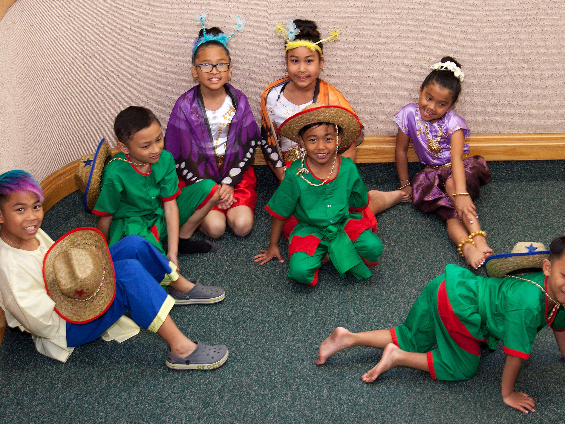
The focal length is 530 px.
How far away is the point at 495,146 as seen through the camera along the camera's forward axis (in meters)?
3.06

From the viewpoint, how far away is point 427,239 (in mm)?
2579

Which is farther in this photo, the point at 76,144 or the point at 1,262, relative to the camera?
the point at 76,144

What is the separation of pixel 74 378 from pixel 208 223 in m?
0.93

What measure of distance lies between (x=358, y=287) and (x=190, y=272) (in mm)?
763

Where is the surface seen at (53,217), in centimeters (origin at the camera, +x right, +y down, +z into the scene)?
(-116, 3, 270)

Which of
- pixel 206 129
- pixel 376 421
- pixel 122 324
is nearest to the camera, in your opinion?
pixel 376 421

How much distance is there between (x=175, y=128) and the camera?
8.59 ft

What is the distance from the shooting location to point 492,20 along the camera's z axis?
275cm

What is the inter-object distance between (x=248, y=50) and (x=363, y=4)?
0.64 metres

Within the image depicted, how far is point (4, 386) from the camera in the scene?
194cm

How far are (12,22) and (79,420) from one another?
5.52ft

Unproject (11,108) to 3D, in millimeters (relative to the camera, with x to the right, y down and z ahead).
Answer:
(-1165, -443, 2302)

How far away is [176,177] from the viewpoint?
244 cm

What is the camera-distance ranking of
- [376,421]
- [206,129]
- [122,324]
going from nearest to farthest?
[376,421]
[122,324]
[206,129]

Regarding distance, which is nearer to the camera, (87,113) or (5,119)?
(5,119)

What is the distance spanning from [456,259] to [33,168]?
205 cm

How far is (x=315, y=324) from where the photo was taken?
215cm

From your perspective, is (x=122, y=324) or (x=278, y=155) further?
(x=278, y=155)

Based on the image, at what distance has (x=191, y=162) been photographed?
2.65 m

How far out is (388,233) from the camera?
8.65 ft

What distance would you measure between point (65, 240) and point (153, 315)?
40cm

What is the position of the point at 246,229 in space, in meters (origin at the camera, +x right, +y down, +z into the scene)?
(-0.17, 0.09, 2.60)
